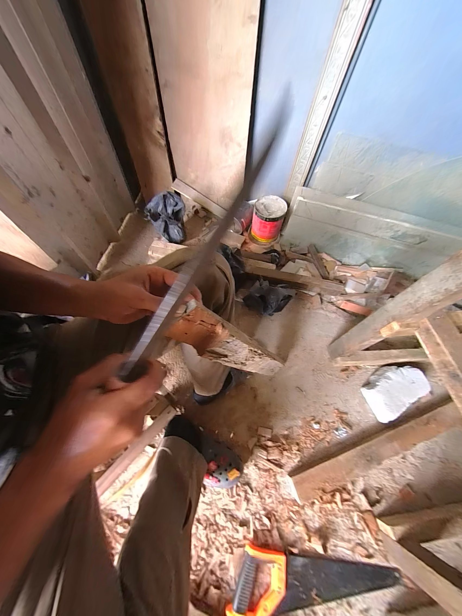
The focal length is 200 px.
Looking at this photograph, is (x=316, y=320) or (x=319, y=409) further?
(x=316, y=320)

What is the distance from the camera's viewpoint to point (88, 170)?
74.3cm

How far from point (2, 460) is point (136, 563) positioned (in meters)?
0.269

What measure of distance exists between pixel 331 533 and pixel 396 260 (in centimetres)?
104.6

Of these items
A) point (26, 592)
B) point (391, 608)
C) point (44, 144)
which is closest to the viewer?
point (26, 592)

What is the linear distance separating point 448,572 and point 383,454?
0.702 ft

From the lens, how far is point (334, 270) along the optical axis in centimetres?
92.0

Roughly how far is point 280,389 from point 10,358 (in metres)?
0.687

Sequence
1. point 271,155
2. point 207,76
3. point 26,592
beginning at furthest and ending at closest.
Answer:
1. point 271,155
2. point 207,76
3. point 26,592

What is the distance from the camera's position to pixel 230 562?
496mm

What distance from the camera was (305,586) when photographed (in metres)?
0.482

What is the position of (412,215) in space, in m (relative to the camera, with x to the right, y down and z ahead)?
(0.784, -0.399, 0.847)

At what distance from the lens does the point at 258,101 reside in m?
0.799

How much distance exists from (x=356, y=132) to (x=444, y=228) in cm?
55.2

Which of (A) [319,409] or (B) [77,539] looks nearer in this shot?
(B) [77,539]

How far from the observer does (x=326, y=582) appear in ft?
1.607

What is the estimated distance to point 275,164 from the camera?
3.008ft

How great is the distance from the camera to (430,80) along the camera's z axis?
629 millimetres

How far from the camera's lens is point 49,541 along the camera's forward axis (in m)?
0.265

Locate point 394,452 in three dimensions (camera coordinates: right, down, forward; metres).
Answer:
(0.493, 0.436, 0.592)

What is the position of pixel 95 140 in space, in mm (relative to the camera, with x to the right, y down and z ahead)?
(-564, -693, 813)

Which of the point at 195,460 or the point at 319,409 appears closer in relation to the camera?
the point at 195,460

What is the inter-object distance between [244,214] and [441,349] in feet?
2.875
